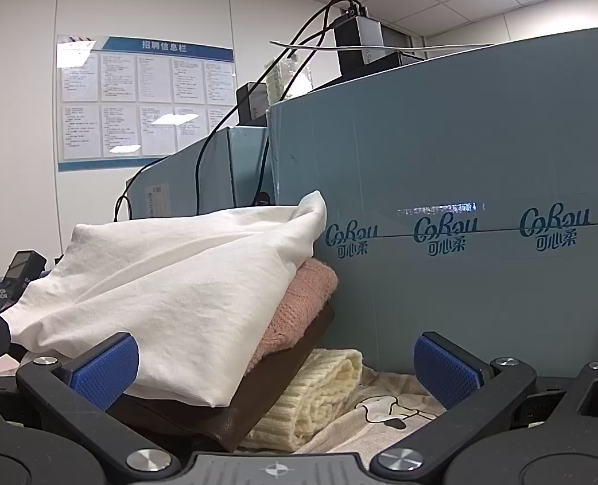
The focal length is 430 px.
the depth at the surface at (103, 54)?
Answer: 2.09 m
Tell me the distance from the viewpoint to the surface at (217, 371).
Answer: 0.23 m
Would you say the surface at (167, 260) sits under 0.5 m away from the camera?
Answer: yes
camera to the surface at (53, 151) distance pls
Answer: 1.95 m
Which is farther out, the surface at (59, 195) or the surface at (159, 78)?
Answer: the surface at (159, 78)
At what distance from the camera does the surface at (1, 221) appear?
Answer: 1.77 m
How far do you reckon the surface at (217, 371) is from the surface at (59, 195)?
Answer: 2.14 m
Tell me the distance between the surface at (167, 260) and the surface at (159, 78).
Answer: 2.35 m
